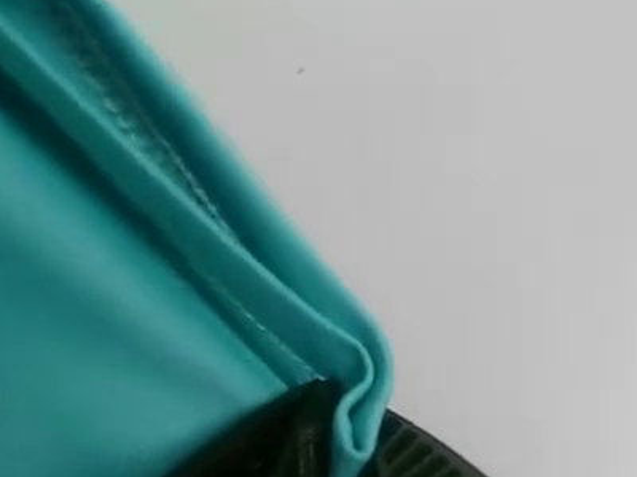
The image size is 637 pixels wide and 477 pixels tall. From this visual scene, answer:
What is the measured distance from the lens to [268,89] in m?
0.39

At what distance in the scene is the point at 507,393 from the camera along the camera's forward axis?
427mm

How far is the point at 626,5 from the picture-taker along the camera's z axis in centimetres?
33.1

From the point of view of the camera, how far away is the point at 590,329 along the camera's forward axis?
40.4 cm

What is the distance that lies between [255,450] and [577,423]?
36.8 centimetres

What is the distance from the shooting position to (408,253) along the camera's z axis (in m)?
0.41

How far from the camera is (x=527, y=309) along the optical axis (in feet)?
1.33

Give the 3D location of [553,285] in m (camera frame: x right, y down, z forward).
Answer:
(0.133, 0.027, 0.397)

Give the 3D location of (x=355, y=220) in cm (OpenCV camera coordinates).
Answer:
(2.1, -1.0, 40.7)

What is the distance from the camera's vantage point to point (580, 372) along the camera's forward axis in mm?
414

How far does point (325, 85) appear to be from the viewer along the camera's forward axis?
376 millimetres

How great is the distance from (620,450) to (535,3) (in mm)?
271

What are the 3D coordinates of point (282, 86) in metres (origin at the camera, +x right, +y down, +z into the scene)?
(-0.018, -0.079, 0.382)

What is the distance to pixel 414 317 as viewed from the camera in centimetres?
42.0

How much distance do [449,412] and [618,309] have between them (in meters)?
0.12

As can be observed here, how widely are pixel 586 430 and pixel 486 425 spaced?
61 millimetres
